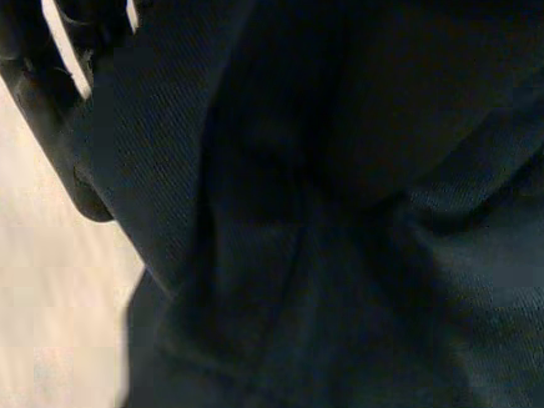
(1) Quick one: depth of the surface at column 127, row 292? Reply in plain English.
Solution: I'd say 55.5 centimetres.
(2) Is the camera more than 29 centimetres away from the surface at column 50, row 226? Reply YES or NO.
Solution: YES
(3) Can you tell how far the surface at column 39, row 204 is from the camera? Reply in plain English.
Solution: Roughly 51.8 centimetres.
(4) depth of the surface at column 20, row 347
Reply in plain English.
Solution: Somewhere near 50.8 centimetres.
(5) What's the camera's distance to the surface at column 74, row 349? Reply in plain English.
Solution: Depth: 53.0 centimetres.
(6) What's the distance to the surface at column 71, row 383 from the camera position? Reply in plain English.
Solution: 52.8 centimetres, roughly.
(7) If I'm looking through this camera, how far away is the surface at column 31, row 253? Reply in plain English.
Solution: 51.4 centimetres or so.
(8) Distance, the surface at column 50, row 226 to the surface at column 71, row 383? Reply in plain English.
Solution: 17.8 centimetres
